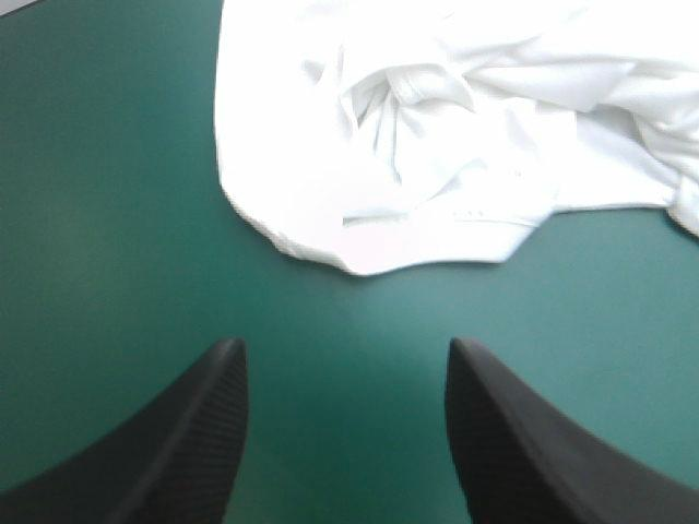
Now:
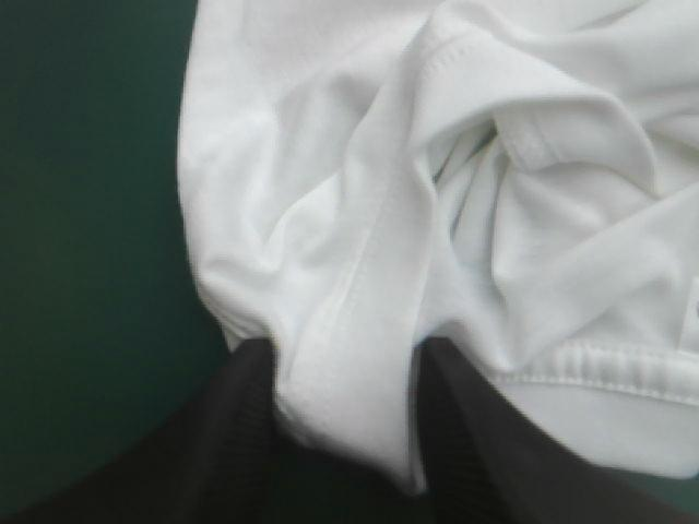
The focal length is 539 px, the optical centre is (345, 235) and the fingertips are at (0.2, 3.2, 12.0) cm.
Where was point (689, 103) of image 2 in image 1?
[485, 61]
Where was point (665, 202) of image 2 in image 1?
[481, 117]
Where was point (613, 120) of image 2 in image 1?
[444, 73]
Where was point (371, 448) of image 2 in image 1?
[328, 257]
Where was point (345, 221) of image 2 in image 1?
[310, 141]
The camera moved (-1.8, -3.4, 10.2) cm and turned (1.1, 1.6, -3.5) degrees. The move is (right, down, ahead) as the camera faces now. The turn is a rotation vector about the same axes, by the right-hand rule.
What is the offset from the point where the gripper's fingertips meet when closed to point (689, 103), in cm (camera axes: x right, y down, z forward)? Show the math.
Match in image 1: (485, 61)
Lens distortion: small
Corrected for the turn = (485, 61) rotated by (-1.1, -1.6, 3.5) degrees = (478, 82)
Disparity in x = 478 − 689 = -211 px
Pixels from centre = 478 − 345 = 133 px
Depth = (focal length × move right − pixels from centre × move ahead) / disparity = (539 × (-1.8) − 133 × 10.2) / (-211) = (-970.2 − 1356.6) / (-211) = -2326.8 / (-211) = 11.0 cm
Right of the camera = (x − centre x) × depth / focal length = (689 − 345) × 11.0 / 539 = 7.0 cm
Down from the camera = (y − centre y) × depth / focal length = (103 − 235) × 11.0 / 539 = -2.7 cm
Offset = (right, down, depth) − fingertips = (7.0, -2.7, 11.0) − (0.2, 3.2, 12.0) = (6.8, -5.9, -1.0) cm
Between the fingers? no
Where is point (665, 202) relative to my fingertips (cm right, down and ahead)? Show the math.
Match in image 1: (481, 117)
Lens distortion: small
Corrected for the turn = (481, 117) rotated by (-1.1, -1.6, 3.5) degrees = (471, 137)
Disparity in x = 471 − 665 = -194 px
Pixels from centre = 471 − 345 = 126 px
Depth = (focal length × move right − pixels from centre × move ahead) / disparity = (539 × (-1.8) − 126 × 10.2) / (-194) = (-970.2 − 1285.2) / (-194) = -2255.4 / (-194) = 11.6 cm
Right of the camera = (x − centre x) × depth / focal length = (665 − 345) × 11.6 / 539 = 6.9 cm
Down from the camera = (y − centre y) × depth / focal length = (202 − 235) × 11.6 / 539 = -0.7 cm
Offset = (right, down, depth) − fingertips = (6.9, -0.7, 11.6) − (0.2, 3.2, 12.0) = (6.7, -3.9, -0.4) cm
Between the fingers? no
